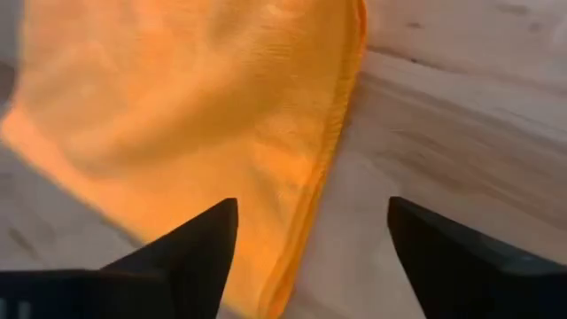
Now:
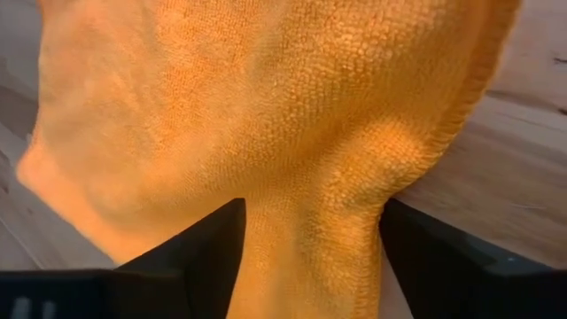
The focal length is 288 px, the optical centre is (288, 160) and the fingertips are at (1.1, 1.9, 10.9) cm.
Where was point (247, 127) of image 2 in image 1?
[207, 79]
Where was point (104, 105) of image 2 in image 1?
[84, 69]
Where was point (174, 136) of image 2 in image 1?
[145, 92]
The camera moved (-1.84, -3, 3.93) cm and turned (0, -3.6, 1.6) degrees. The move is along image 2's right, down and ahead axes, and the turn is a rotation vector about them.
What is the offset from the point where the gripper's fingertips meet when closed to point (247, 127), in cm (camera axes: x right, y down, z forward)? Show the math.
Match in image 1: (207, 79)
Lens distortion: small
With the camera's turn undone = (207, 79) rotated by (0, 3.6, -1.6) degrees = (224, 82)
Parallax in y = 82 - 127 = -45 px
Pixels from centre = 82 - 160 = -78 px
Depth = (focal length * move down - pixels from centre * move ahead) / parallax = (288 * (-3) - (-78) * 3.93) / (-45) = (-864 - (-306.54)) / (-45) = -557.46 / (-45) = 12.4 cm
Right of the camera = (x - centre x) * depth / focal length = (247 - 288) * 12.4 / 288 = -1.8 cm
Down from the camera = (y - centre y) * depth / focal length = (127 - 160) * 12.4 / 288 = -1.4 cm
Offset = (right, down, depth) - fingertips = (-1.8, -1.4, 12.4) - (1.1, 1.9, 10.9) = (-2.9, -3.3, 1.5) cm
Between the fingers? no
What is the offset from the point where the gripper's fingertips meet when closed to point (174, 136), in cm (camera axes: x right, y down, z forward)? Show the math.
Match in image 1: (145, 92)
Lens distortion: small
With the camera's turn undone = (145, 92) rotated by (0, 3.6, -1.6) degrees = (165, 98)
Parallax in y = 98 - 136 = -38 px
Pixels from centre = 98 - 160 = -62 px
Depth = (focal length * move down - pixels from centre * move ahead) / parallax = (288 * (-3) - (-62) * 3.93) / (-38) = (-864 - (-243.66)) / (-38) = -620.34 / (-38) = 16.3 cm
Right of the camera = (x - centre x) * depth / focal length = (174 - 288) * 16.3 / 288 = -6.5 cm
Down from the camera = (y - centre y) * depth / focal length = (136 - 160) * 16.3 / 288 = -1.4 cm
Offset = (right, down, depth) - fingertips = (-6.5, -1.4, 16.3) - (1.1, 1.9, 10.9) = (-7.6, -3.3, 5.4) cm
Between the fingers? no
